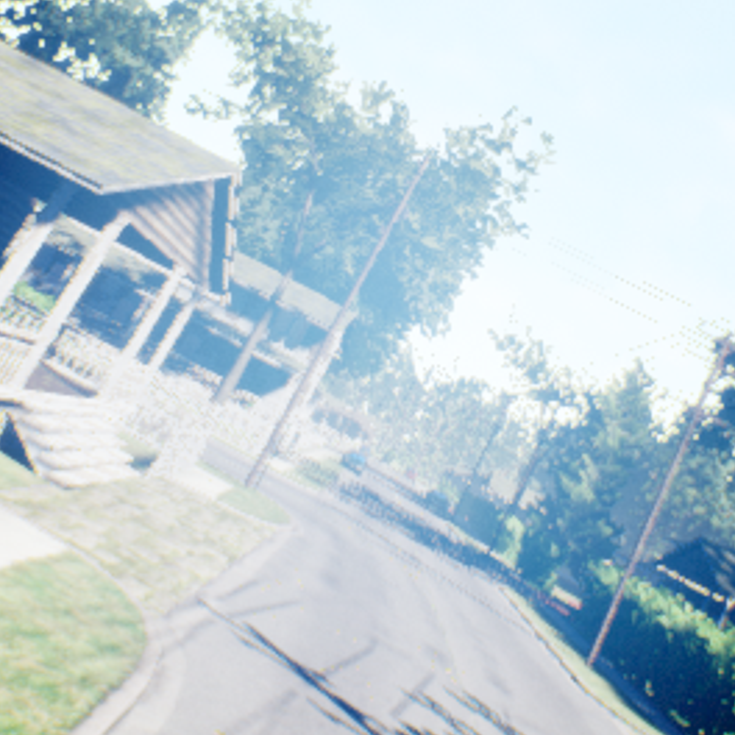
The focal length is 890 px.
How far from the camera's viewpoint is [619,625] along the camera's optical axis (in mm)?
35601

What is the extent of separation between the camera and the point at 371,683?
1420cm

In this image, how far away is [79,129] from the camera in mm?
15134

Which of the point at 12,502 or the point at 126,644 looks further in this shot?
the point at 12,502

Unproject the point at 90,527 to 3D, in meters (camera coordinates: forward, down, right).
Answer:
(14.27, 2.26, -4.07)

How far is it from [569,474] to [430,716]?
61018 millimetres

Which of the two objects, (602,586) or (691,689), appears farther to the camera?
(602,586)

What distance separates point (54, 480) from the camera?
16.2m

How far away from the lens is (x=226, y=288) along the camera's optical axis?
2330 cm

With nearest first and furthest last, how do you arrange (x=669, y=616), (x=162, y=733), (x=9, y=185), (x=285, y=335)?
1. (x=162, y=733)
2. (x=9, y=185)
3. (x=669, y=616)
4. (x=285, y=335)

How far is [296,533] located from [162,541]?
9657 mm

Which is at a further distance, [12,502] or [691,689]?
[691,689]

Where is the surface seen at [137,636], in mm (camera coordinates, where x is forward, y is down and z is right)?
(10645, 2849, -2468)

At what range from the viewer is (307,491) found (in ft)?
126

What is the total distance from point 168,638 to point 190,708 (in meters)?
1.69

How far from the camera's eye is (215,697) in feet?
34.2

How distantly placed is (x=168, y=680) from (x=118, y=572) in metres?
3.02

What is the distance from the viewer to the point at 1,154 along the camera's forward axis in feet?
54.4

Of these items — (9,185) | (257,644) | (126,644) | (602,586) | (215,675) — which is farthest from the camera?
(602,586)

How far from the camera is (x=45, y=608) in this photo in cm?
1002

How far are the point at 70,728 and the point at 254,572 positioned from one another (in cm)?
973

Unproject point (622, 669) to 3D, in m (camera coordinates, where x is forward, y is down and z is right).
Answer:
(32.17, 10.17, 8.94)

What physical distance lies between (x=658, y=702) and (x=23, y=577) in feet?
82.6
